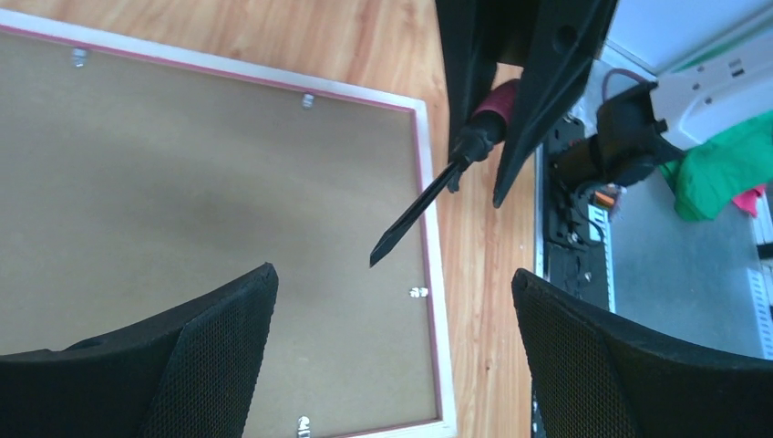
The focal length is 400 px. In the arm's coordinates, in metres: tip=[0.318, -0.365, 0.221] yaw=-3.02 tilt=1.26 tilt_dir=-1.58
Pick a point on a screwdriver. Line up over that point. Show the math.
Screwdriver: at (481, 132)
Spot straight below the gripper: (299, 322)
Offset right in the picture ~ 0.030 m
Offset up in the picture ~ 0.059 m
Picture right, in the arm's axes = (cos(yaw), sin(yaw)) = (cos(-3.02), sin(-3.02)) = (-0.993, -0.121)
Picture up, in the arm's axes = (-sin(yaw), cos(yaw)) = (0.121, -0.993)
Move = offset right * picture right + offset up * picture up = 0.030 * (-0.993, -0.121) + 0.059 * (0.121, -0.993) = (-0.023, -0.062) m
Target = tip + move = (0.318, -0.365) + (-0.023, -0.062) = (0.295, -0.427) m
Distance to move = sqrt((-0.023)**2 + (-0.062)**2) = 0.066 m
Lined up to begin with (within 0.02 m)? 0.066 >= 0.02, so no
